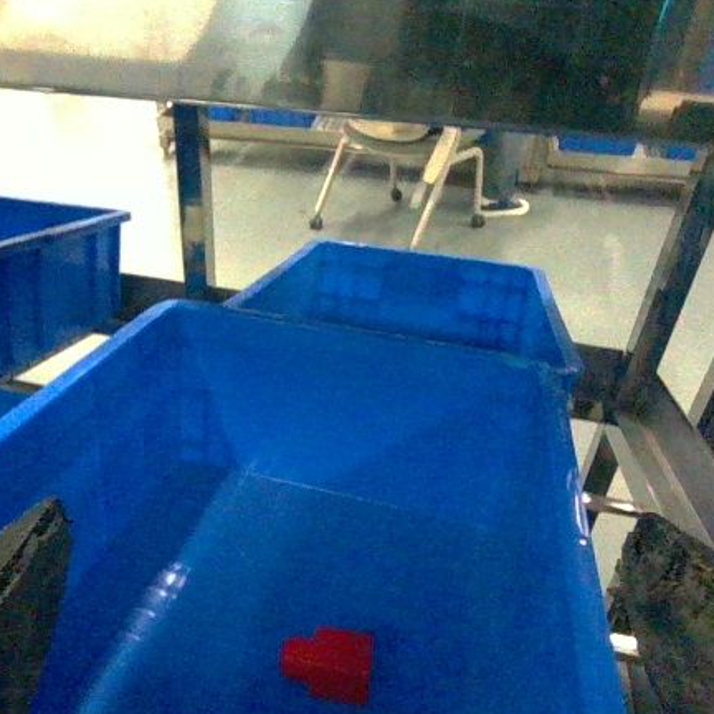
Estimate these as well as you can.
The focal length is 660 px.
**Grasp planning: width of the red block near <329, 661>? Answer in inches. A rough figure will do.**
around 2 in

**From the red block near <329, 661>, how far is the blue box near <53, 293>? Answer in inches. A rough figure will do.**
around 26 in

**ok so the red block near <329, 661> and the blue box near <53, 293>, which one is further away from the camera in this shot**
the blue box

